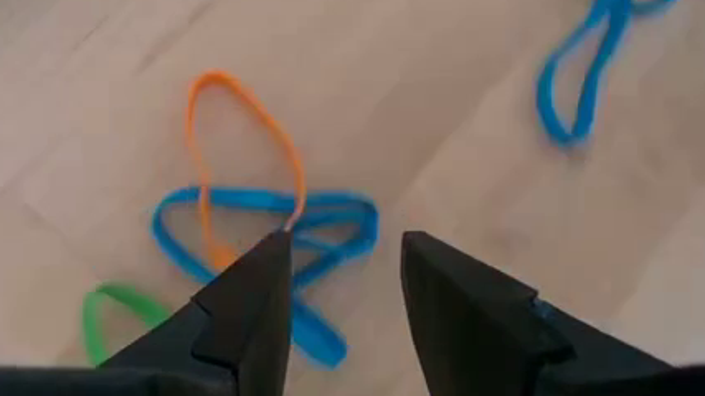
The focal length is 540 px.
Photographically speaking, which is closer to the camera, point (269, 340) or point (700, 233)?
point (269, 340)

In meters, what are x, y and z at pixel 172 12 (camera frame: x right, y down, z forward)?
(-0.062, -0.064, 0.176)

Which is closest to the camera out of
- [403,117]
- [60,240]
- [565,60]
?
[60,240]

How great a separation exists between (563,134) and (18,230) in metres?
0.20

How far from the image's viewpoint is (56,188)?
0.16 meters

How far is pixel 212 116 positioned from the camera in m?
0.18

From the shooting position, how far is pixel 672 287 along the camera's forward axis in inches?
8.73

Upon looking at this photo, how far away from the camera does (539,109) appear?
214 millimetres

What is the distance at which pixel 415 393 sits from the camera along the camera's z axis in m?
0.19

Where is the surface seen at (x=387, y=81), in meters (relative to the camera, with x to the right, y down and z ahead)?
(0.012, -0.043, 0.196)

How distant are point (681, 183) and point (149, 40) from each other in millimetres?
214

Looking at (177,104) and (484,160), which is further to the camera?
(484,160)

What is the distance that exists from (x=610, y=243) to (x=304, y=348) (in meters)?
0.12

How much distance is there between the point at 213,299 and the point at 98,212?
107 mm

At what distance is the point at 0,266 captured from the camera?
152mm

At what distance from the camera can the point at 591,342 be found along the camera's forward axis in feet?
0.22

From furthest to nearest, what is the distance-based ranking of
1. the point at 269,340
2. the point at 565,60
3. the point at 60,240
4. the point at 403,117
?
the point at 565,60 > the point at 403,117 > the point at 60,240 > the point at 269,340

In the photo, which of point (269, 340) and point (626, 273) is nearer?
point (269, 340)

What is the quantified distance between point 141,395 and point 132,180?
5.71 inches

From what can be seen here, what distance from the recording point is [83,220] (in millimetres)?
161

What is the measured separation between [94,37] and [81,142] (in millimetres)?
36

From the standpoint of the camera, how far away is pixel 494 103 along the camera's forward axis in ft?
0.68

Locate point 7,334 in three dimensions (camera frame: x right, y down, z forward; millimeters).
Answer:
(-103, 41, 151)
